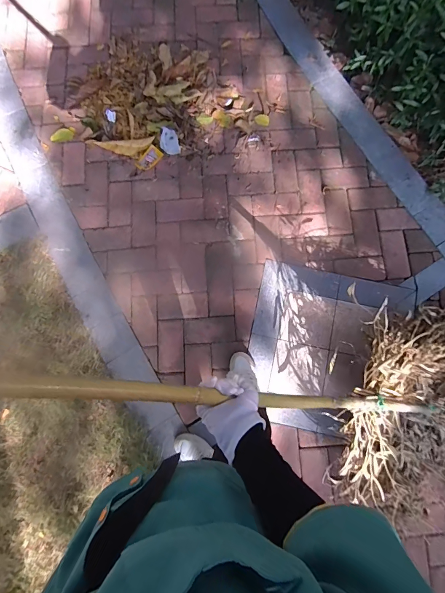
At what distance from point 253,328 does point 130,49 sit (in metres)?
1.386

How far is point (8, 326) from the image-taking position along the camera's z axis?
4.150ft

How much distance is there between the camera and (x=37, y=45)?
5.077 feet

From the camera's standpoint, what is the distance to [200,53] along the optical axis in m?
1.496

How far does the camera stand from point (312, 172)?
4.530 feet

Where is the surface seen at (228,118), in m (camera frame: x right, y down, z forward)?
(0.025, -0.771, 1.417)

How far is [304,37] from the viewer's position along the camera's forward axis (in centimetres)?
154.5

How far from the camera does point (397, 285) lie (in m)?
1.281

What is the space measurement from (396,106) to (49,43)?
1.610 m

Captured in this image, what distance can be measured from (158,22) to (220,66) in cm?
39.0

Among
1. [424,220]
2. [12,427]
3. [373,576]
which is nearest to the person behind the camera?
[373,576]

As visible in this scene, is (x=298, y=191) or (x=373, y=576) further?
(x=298, y=191)

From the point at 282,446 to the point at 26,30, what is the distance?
2.188 m

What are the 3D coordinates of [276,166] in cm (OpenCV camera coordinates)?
(22.9, -55.1, 138.6)

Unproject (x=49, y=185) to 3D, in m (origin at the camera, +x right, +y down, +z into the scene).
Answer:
(-0.739, -0.475, 1.393)

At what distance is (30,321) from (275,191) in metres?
1.106

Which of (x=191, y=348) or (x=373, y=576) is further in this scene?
(x=191, y=348)

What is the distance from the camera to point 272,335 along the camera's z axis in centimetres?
124.3

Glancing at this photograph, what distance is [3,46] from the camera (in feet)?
5.063

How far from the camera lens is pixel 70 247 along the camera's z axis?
4.382 ft

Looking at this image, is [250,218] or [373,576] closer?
[373,576]

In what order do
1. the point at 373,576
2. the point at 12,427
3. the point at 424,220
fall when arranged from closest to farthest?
the point at 373,576 → the point at 12,427 → the point at 424,220

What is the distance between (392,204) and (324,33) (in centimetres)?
97.4
